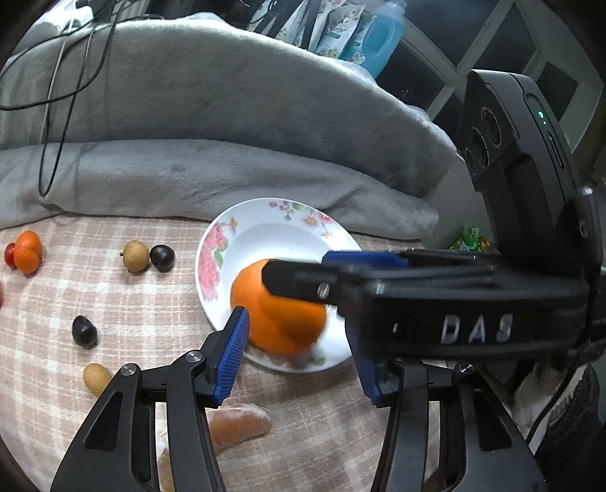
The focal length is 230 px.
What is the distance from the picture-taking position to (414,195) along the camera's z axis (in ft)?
1.29

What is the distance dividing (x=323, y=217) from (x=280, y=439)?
0.23 metres

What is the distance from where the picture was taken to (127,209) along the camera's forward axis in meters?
0.19

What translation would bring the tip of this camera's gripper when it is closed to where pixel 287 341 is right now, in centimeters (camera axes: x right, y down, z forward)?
(-0.6, 1.9, 0.1)

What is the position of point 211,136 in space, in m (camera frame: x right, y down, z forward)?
(-0.096, -0.127, 0.221)

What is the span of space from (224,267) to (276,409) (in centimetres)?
12.8

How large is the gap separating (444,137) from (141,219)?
17.79 inches

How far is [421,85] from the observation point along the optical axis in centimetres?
90.7

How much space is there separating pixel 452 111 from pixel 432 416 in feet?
5.32

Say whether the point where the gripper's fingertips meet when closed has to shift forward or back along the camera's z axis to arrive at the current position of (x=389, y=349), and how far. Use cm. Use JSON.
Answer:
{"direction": "back", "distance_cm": 7.9}

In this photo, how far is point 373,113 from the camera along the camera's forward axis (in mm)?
245

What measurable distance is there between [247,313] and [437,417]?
24.9 centimetres

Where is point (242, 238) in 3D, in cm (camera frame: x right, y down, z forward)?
(-5.5, -1.3, 22.5)

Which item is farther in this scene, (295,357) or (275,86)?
(275,86)

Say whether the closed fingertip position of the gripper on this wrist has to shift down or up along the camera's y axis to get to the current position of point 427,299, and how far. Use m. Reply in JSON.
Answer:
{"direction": "up", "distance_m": 0.024}

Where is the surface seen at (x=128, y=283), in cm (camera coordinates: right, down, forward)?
(-15.0, 2.8, 16.5)

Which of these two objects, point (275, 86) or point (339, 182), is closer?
point (275, 86)

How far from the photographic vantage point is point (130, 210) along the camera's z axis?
19.6 centimetres

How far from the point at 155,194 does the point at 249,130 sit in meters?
0.12

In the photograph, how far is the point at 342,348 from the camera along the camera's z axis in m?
0.18

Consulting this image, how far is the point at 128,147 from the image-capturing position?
170mm

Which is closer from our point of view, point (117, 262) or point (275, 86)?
point (117, 262)

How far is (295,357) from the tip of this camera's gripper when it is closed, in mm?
50

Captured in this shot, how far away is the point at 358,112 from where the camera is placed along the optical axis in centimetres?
24.2

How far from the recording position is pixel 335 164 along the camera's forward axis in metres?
0.29

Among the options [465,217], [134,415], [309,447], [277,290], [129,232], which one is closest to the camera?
[134,415]

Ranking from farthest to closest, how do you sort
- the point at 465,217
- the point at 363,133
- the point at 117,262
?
the point at 465,217 → the point at 363,133 → the point at 117,262
